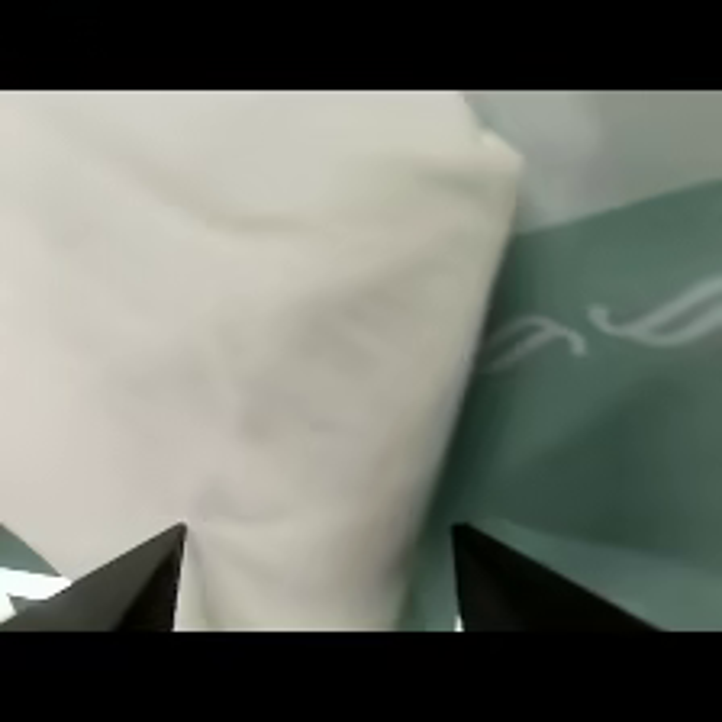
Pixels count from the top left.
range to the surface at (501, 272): 143 mm
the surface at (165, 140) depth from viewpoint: 181 mm
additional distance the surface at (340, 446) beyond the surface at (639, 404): 38 mm
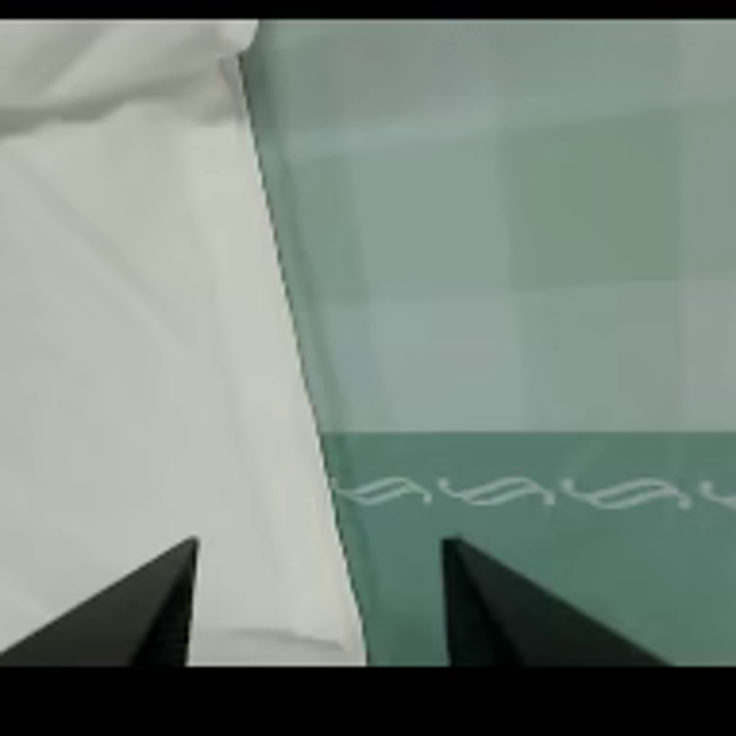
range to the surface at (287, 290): 257 mm
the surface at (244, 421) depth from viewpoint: 281 mm
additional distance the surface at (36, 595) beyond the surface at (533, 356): 103 mm
